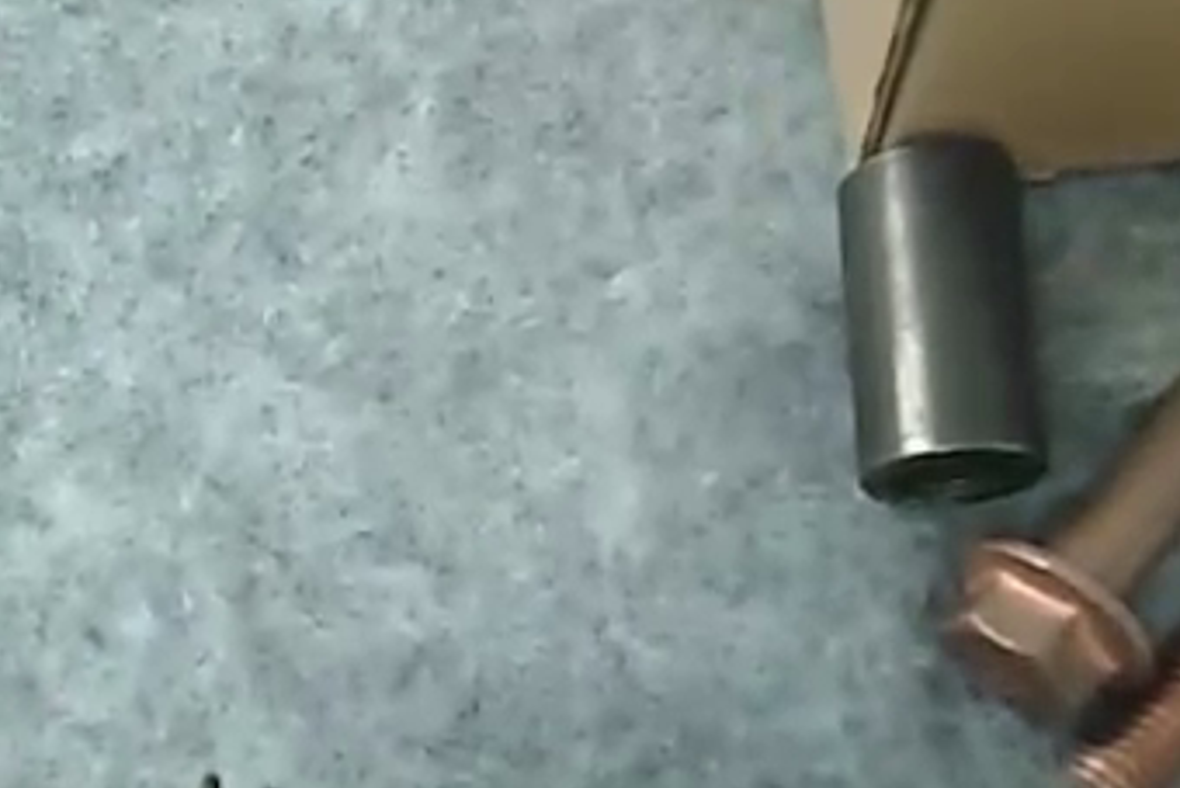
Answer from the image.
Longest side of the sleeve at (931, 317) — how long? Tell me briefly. Looks like 3.7 centimetres.
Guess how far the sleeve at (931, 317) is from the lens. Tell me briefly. The depth is 15.4 centimetres.
